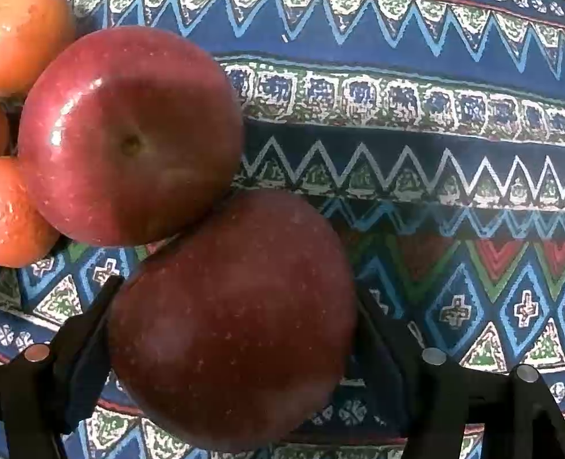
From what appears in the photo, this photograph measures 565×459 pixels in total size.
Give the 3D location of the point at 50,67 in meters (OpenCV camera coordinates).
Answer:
(-0.065, -0.045, 0.077)

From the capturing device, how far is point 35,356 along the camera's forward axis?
2.55 inches

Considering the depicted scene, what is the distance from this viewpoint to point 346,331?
0.292 feet

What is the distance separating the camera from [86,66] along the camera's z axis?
7.4 centimetres

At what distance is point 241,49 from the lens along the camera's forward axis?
0.477ft

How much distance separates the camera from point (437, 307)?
131 millimetres

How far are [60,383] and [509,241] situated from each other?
16.4 cm

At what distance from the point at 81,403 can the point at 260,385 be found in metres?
0.042

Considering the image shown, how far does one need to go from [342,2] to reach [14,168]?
0.165 meters

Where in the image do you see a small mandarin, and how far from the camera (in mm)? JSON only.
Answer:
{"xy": [1, 213], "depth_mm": 98}

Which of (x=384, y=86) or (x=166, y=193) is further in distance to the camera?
(x=384, y=86)

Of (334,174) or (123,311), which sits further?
(334,174)

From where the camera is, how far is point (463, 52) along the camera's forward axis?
0.141 meters

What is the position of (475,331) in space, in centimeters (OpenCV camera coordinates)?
(8.1, 4.4, 12.8)

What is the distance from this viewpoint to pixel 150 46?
0.081m

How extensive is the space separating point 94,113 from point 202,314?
55 mm

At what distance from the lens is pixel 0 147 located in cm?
12.2

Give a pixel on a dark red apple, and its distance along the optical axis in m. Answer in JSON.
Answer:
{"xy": [231, 315], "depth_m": 0.072}
